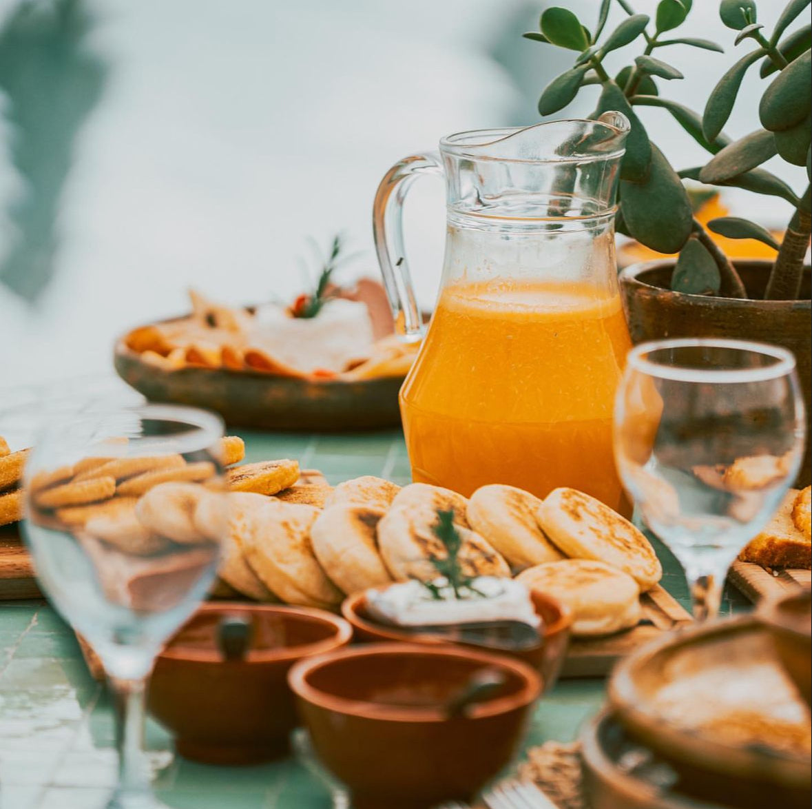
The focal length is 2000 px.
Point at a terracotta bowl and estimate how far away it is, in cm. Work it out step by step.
Pixel: (533, 655)
Endpoints: (344, 617), (568, 641)
Size in the image = √((568 - 344)² + (641 - 617)²) = 225 px
Physical size ≈ 10.0 cm
Depth = focal length · physical size / size in the image = 2000 · 10.0 / 225 = 88.9 cm
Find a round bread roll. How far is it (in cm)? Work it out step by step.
Pixel: (421, 540)
Endpoints: (382, 517), (509, 568)
Size in the image = √((509 - 382)² + (568 - 517)²) = 137 px
Physical size ≈ 6.5 cm
Depth = focal length · physical size / size in the image = 2000 · 6.5 / 137 = 94.9 cm
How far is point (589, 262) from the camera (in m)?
1.144
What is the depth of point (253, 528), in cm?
99.3
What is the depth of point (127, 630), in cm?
79.6
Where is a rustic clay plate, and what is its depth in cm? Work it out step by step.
Pixel: (266, 396)
Endpoints: (118, 372), (398, 413)
Size in the image = √((398 - 118)² + (413 - 372)²) = 283 px
Physical size ≈ 20.2 cm
Depth = focal length · physical size / size in the image = 2000 · 20.2 / 283 = 142.8 cm
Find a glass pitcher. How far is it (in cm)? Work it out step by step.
Pixel: (516, 310)
Endpoints: (510, 482), (520, 128)
Size in the image = √((520 - 510)² + (482 - 128)²) = 354 px
Physical size ≈ 20.1 cm
Depth = focal length · physical size / size in the image = 2000 · 20.1 / 354 = 113.6 cm
